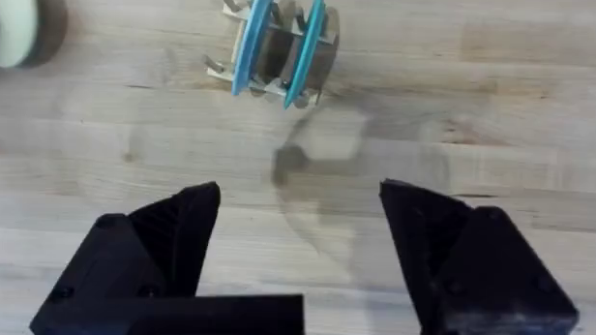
<question>Tell me the distance from the viewpoint to pixel column 97, row 94. Give it in centimeters. A rough figure will do.</question>
<answer>roughly 42 cm</answer>
<question>depth of pixel column 413, row 58
Give it in centimeters. A rough figure will do.</question>
<answer>roughly 39 cm</answer>
<question>How much distance separates the camera from pixel column 423, row 137 (centimeters)? A rough figure will do.</question>
<answer>roughly 40 cm</answer>
